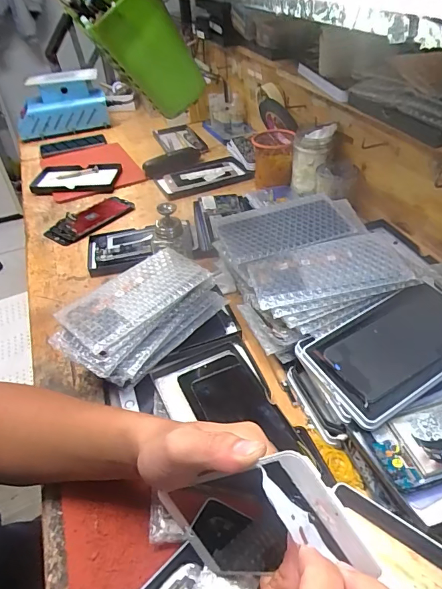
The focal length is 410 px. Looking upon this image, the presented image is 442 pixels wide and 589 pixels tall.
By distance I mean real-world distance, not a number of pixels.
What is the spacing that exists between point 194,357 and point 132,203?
435mm

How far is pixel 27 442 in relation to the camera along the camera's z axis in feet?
1.179

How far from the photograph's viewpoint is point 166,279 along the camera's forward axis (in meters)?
0.488

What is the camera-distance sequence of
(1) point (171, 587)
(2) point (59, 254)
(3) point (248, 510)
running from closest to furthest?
(1) point (171, 587), (3) point (248, 510), (2) point (59, 254)

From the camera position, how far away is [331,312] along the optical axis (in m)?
0.448

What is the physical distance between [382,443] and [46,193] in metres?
0.753

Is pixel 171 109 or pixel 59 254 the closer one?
pixel 171 109

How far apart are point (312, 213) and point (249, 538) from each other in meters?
0.383

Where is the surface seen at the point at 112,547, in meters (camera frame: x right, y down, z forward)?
(-0.094, 0.219, 0.352)

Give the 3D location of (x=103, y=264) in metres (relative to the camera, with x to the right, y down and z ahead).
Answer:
(-0.184, -0.047, 0.637)

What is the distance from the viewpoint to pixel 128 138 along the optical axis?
107.3cm

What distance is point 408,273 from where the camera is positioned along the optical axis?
45.2 centimetres

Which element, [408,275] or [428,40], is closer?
[428,40]

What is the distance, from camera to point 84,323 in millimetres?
438

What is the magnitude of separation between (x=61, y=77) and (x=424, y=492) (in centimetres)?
109.3

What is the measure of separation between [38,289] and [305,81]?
21.93 inches

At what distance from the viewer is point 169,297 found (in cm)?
46.8

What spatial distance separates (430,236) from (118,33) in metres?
0.494

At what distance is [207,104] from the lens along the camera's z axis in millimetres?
1083

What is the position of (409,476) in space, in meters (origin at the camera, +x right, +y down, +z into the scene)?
(0.156, 0.151, 0.336)

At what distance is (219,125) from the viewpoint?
1075mm

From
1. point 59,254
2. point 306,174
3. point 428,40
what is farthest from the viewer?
point 306,174

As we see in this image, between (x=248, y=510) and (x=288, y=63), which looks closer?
(x=248, y=510)
